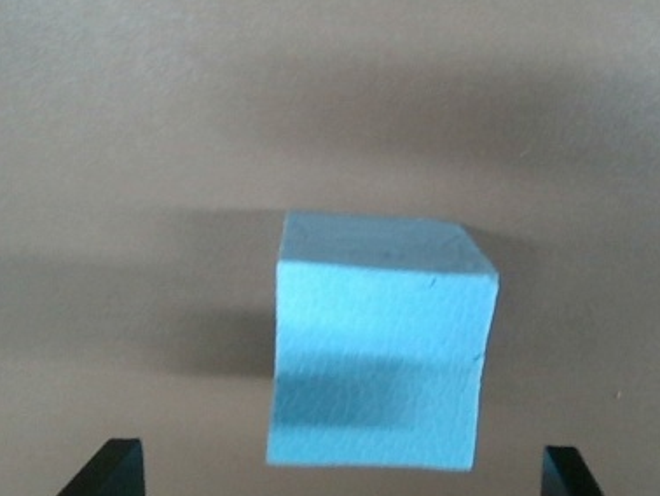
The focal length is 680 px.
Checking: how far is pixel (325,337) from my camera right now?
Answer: 181 millimetres
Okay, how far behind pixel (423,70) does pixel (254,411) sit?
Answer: 33 millimetres
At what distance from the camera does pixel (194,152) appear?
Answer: 225 millimetres
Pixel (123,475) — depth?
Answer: 144 millimetres
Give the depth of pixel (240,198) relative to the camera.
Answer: 230 millimetres
